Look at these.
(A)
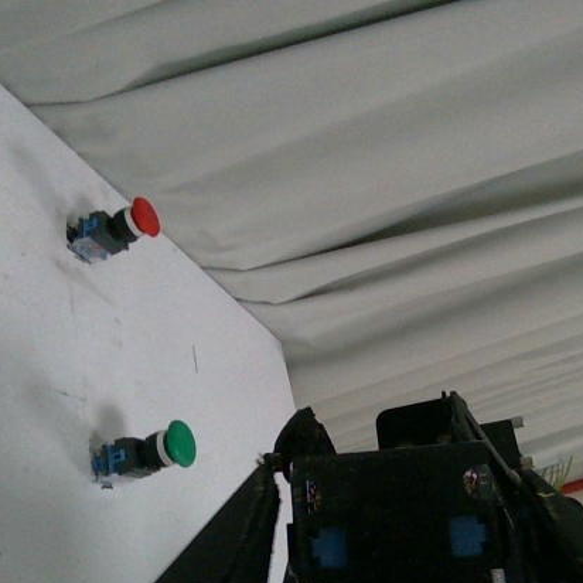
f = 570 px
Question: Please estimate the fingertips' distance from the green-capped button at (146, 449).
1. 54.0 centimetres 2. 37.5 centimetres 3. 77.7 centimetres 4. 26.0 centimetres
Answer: 2

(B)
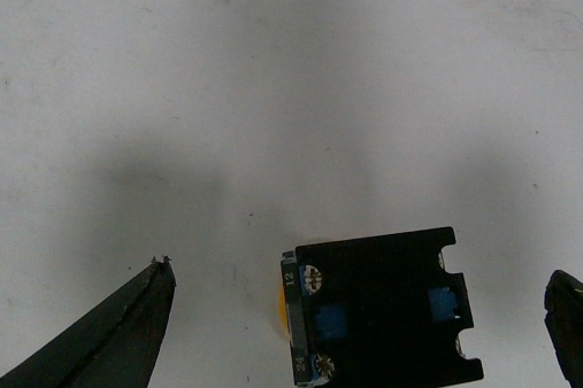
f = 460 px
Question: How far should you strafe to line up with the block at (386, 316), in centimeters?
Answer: 0.5 centimetres to the right.

